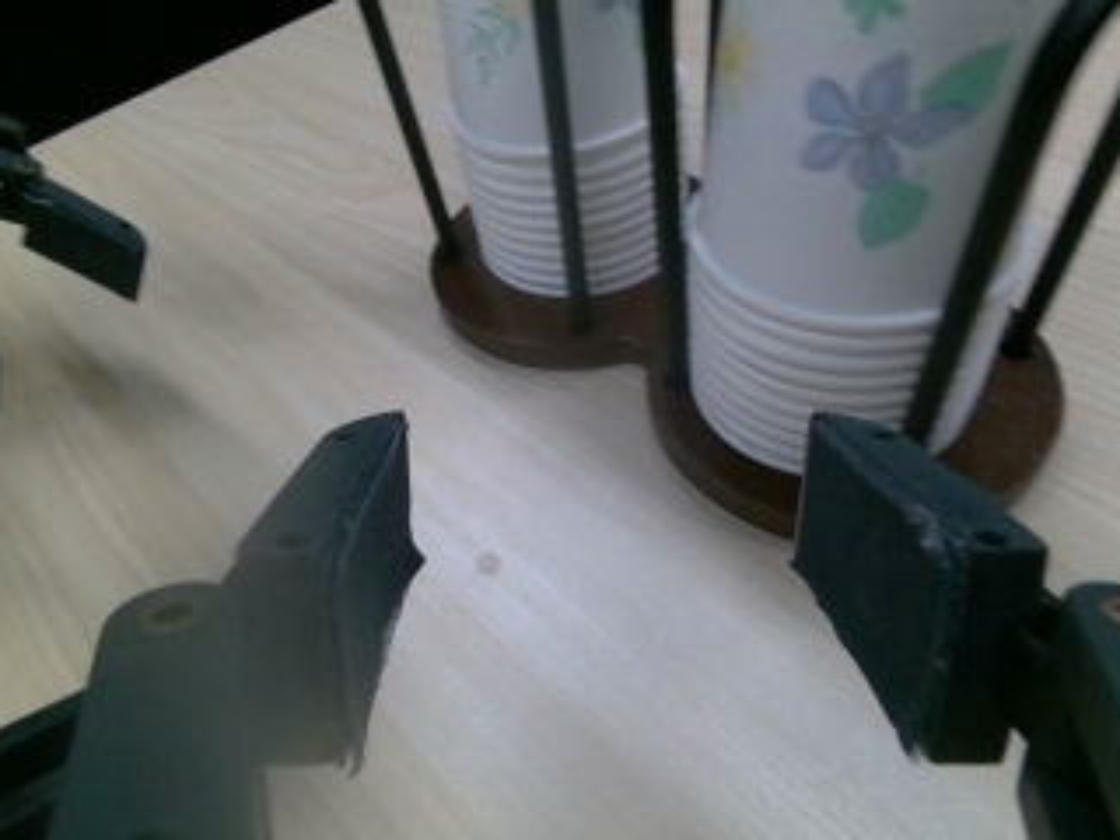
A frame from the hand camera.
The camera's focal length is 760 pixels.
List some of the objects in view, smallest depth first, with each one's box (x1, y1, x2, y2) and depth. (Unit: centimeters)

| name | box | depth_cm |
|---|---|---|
| floral paper cup | [696, 0, 1057, 318] | 12.8 |
| brown cup holder | [430, 210, 1064, 536] | 18.9 |
| floral paper cup | [441, 0, 648, 150] | 20.0 |

